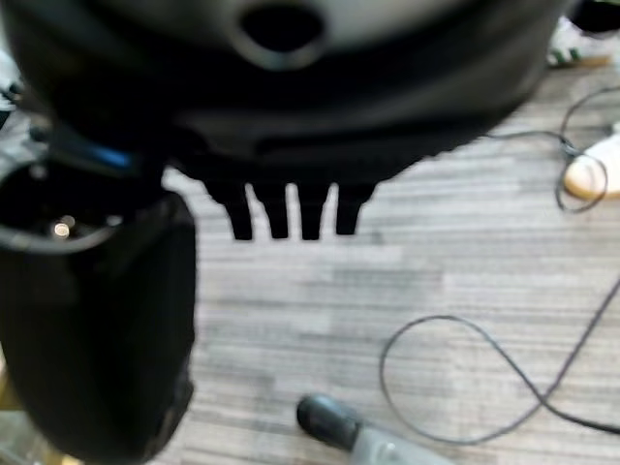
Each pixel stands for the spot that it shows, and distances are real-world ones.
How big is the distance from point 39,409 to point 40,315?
0.116 feet

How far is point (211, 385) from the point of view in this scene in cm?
54.6

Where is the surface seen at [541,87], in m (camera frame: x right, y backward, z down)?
(0.493, -0.615, -0.330)

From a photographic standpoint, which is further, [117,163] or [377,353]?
[377,353]

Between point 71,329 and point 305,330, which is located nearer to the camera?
point 71,329

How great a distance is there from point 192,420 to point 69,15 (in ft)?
2.080

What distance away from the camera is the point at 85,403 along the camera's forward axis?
0.072 m

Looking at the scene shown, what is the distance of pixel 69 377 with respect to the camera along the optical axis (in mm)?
68

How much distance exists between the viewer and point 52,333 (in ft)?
0.204

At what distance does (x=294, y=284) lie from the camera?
0.584 metres

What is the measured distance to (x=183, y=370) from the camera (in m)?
0.094

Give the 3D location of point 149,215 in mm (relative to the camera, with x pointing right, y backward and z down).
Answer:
(-37, -67, -6)

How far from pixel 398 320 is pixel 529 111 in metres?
0.514

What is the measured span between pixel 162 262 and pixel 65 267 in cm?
2.1

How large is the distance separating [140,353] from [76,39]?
6.7 centimetres

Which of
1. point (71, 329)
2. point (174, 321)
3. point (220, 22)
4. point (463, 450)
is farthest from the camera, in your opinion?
point (463, 450)

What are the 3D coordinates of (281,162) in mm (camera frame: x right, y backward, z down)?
(-6, -63, -17)

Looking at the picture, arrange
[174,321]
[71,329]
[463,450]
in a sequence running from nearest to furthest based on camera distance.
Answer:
[71,329], [174,321], [463,450]

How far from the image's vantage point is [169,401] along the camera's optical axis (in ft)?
0.303

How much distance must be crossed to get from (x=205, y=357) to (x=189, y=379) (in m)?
0.524

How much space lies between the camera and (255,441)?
49.6cm

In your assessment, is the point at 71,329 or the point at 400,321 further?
the point at 400,321

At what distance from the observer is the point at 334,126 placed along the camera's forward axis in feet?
0.176
